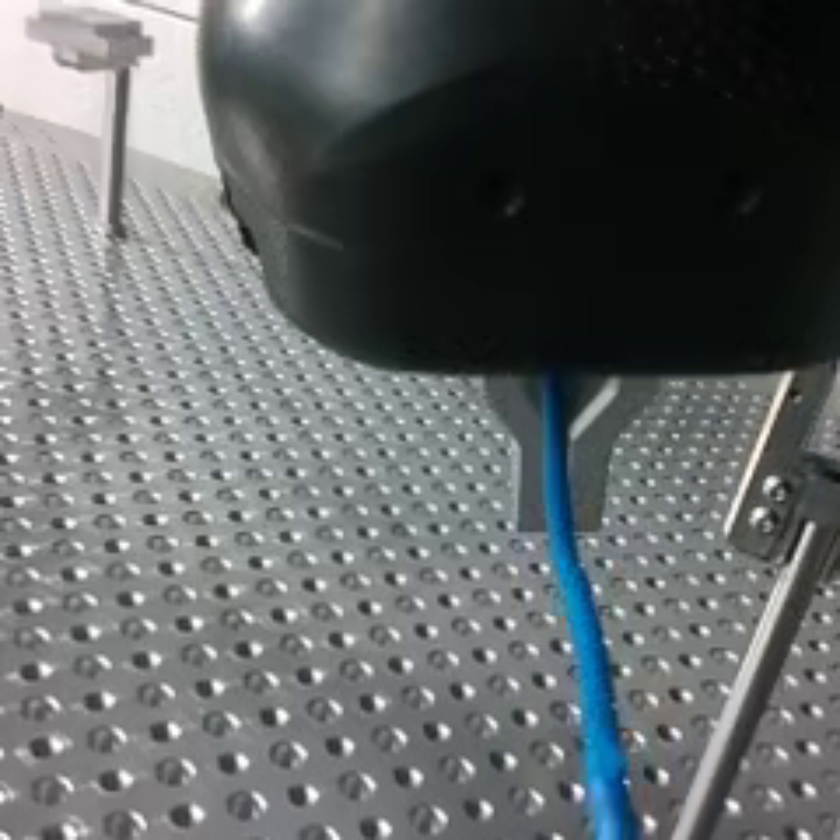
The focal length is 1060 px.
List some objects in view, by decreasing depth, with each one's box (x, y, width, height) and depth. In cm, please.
- metal post: [98, 66, 32, 172], 55.8 cm
- metal post: [672, 522, 161, 318], 21.4 cm

